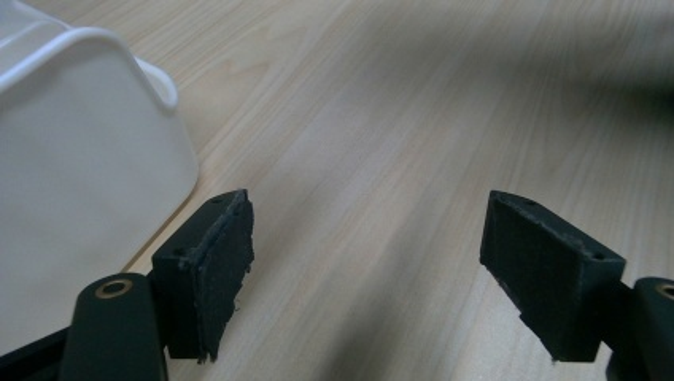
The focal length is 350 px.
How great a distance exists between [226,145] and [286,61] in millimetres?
70

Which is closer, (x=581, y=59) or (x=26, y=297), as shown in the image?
(x=26, y=297)

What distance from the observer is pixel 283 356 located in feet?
0.43

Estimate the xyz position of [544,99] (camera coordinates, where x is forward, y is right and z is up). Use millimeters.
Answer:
(199, 121, 53)

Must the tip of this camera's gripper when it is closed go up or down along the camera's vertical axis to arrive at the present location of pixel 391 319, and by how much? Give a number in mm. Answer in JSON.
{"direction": "down", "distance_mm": 45}

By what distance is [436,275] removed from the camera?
0.15 meters

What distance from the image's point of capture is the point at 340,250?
0.495ft

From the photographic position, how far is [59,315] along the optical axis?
11.6cm

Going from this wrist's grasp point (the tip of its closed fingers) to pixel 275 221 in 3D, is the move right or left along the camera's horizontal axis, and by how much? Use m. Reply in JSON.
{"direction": "left", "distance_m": 0.038}

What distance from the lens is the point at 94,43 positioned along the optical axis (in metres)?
0.09

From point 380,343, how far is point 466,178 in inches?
3.51

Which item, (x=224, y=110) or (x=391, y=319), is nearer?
(x=391, y=319)

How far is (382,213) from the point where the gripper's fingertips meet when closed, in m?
0.05

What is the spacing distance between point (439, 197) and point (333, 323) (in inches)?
3.01

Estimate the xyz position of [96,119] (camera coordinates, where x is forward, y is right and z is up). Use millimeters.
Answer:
(99, -70, 20)

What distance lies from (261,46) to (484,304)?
190 mm

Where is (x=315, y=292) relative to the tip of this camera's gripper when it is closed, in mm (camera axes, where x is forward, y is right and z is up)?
(29, -19, -36)

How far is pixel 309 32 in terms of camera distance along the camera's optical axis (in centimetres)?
22.4

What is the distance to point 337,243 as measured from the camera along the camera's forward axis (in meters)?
0.15

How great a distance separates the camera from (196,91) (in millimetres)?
196

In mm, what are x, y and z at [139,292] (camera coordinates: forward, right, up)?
(62, -36, -19)

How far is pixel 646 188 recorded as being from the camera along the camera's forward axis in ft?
0.56

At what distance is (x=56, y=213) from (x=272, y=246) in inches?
3.01

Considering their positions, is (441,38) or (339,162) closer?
(339,162)

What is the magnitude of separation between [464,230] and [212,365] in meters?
0.12

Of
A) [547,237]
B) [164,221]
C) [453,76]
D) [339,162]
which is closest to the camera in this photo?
[547,237]

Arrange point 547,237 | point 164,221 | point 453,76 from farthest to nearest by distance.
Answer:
point 453,76 > point 164,221 > point 547,237
